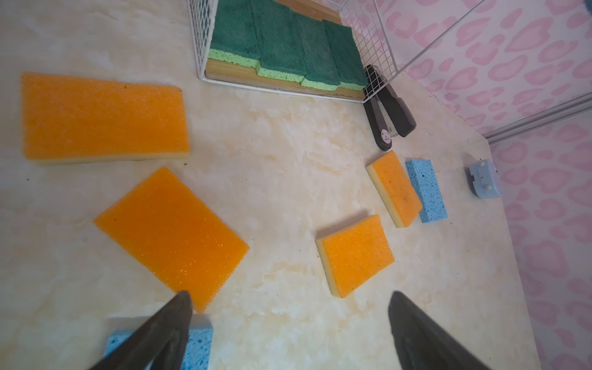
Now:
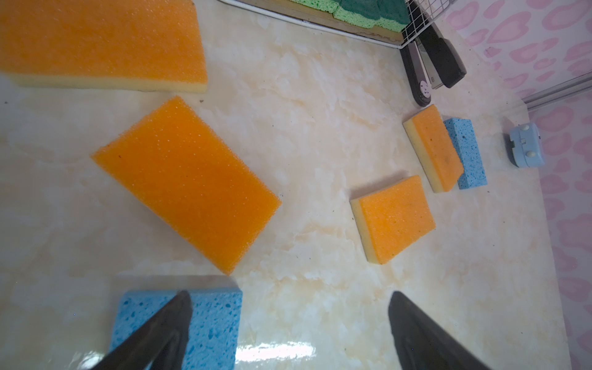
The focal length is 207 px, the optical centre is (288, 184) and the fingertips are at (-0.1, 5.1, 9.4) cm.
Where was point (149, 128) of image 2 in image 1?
[139, 194]
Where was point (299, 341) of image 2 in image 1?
out of view
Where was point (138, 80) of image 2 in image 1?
[133, 155]
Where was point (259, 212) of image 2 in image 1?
[230, 257]
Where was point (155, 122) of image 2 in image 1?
[145, 189]
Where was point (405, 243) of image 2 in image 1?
[364, 277]
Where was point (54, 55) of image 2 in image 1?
[69, 144]
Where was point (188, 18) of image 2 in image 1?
[176, 102]
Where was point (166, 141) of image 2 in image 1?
[153, 204]
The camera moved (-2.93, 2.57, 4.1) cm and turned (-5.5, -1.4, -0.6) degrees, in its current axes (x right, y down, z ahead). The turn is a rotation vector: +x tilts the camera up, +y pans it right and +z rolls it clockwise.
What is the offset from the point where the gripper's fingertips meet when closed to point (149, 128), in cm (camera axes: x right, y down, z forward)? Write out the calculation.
In image 1: (139, 194)
Lens distortion: small, but non-square pixels can throw off triangulation
Estimated depth ≈ 14.3 cm
Right of the camera ≈ -9.6 cm
Down from the camera ≈ -3.6 cm
From the fingertips = (right, down, depth) - fingertips = (-9.6, -3.6, 14.3) - (-0.1, 5.1, 9.4) = (-9.5, -8.7, 4.9) cm
Is that point where the fingertips would close? no
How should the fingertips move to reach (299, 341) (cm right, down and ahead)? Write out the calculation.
In image 1: out of view, so can't triangulate
Estimated depth ≈ 18.5 cm
Right of the camera ≈ 1.0 cm
Down from the camera ≈ 13.1 cm
From the fingertips = (right, down, depth) - fingertips = (1.0, 13.1, 18.5) - (-0.1, 5.1, 9.4) = (1.1, 8.0, 9.1) cm
Is that point where the fingertips would close? no
